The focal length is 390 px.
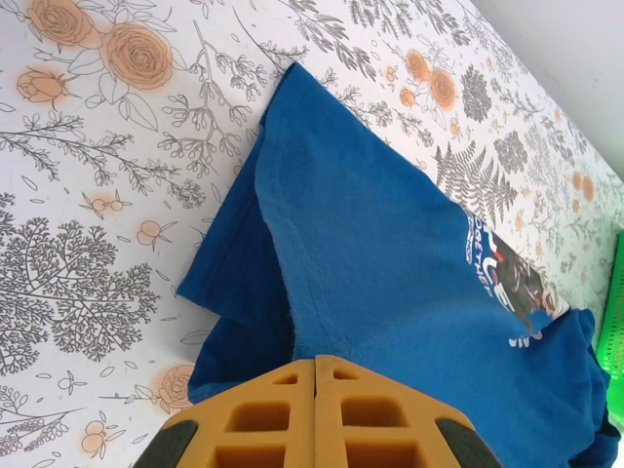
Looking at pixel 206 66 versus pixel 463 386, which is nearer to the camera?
pixel 206 66

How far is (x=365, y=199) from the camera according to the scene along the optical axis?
315 millimetres

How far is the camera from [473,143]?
16.51 inches

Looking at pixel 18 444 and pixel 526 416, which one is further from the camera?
pixel 526 416

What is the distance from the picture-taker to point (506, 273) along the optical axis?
16.85 inches

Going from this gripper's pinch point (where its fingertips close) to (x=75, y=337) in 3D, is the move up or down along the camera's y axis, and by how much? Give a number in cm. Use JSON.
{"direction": "down", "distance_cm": 2.1}

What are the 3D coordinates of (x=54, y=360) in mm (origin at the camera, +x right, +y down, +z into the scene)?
(-133, 66, 200)

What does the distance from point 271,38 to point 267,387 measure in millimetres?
272

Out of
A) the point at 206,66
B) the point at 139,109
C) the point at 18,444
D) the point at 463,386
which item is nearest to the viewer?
the point at 18,444

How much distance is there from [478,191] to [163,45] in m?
0.340

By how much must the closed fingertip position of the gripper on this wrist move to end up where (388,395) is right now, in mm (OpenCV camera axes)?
(13, -5, -22)

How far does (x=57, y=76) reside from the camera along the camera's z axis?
0.675 feet

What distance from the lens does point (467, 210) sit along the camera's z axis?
0.400 metres

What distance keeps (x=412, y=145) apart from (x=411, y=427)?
13.17 inches

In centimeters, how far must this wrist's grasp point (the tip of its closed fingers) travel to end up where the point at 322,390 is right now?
2.1

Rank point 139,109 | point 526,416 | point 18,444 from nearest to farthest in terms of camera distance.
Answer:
point 18,444 → point 139,109 → point 526,416

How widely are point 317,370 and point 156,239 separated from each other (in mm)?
178

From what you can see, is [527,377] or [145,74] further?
[527,377]

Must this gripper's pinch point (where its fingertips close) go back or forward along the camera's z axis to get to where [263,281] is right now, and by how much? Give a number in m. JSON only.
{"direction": "forward", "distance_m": 0.160}

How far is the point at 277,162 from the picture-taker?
27.3cm

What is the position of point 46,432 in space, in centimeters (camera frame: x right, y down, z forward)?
(-13.5, 10.2, 19.6)

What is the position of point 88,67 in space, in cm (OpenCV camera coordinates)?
(-12.4, -9.4, 21.4)

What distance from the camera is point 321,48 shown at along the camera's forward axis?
307 millimetres

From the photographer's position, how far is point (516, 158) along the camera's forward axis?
1.543 ft

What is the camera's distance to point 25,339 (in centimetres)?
19.4

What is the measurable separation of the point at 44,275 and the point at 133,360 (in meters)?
0.067

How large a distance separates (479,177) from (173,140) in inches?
12.98
